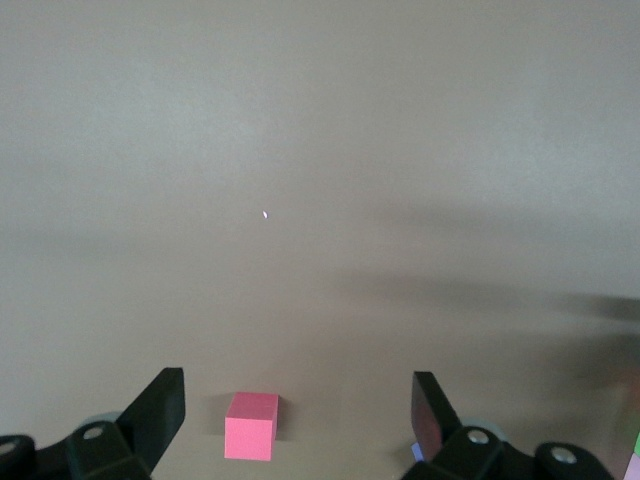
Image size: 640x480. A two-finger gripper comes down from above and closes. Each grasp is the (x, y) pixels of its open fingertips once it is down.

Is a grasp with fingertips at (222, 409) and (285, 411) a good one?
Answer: Yes

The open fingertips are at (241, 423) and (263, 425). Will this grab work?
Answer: No

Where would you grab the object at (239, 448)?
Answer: [[222, 422], [282, 426]]

